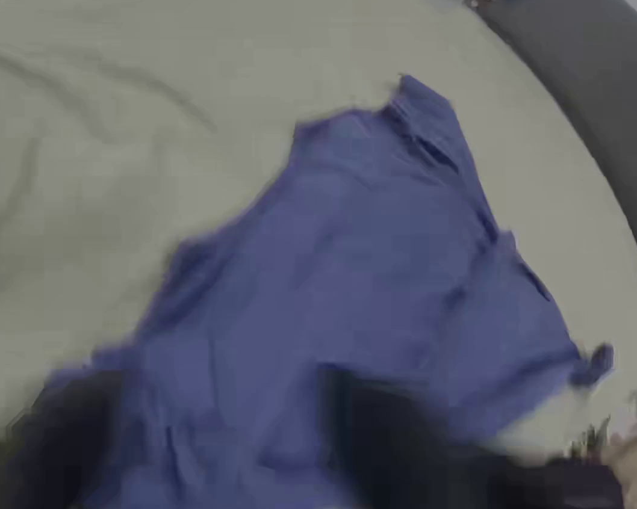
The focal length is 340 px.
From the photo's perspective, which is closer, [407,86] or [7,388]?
[7,388]

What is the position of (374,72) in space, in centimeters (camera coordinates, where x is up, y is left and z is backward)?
(29.5, -10.9, -52.2)

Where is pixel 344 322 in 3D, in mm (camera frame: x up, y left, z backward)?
(-44, -18, -224)

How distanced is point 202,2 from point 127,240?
0.460 m

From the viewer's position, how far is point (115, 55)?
0.315 metres

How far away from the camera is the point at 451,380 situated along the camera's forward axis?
29.4cm

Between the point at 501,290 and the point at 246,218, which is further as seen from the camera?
the point at 501,290

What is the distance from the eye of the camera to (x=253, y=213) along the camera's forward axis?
0.954ft

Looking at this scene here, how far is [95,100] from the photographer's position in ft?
0.908

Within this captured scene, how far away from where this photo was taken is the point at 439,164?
43.3cm

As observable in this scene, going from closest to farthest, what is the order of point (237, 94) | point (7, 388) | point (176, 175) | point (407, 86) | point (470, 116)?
1. point (7, 388)
2. point (176, 175)
3. point (237, 94)
4. point (407, 86)
5. point (470, 116)

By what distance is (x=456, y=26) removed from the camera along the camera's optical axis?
38.03 inches

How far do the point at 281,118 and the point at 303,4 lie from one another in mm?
390

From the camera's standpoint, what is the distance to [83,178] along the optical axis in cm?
24.1

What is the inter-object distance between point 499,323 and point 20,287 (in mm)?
463

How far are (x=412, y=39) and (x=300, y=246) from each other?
0.680 meters

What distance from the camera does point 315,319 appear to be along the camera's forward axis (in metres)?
0.236

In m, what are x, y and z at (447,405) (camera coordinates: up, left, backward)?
(-0.138, -0.126, -0.295)

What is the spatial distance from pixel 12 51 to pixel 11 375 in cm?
39.7

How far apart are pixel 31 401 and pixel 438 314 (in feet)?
1.163

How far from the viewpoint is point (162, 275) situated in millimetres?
243

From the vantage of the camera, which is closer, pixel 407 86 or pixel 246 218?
pixel 246 218

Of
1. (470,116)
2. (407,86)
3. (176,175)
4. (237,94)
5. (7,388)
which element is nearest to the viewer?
(7,388)
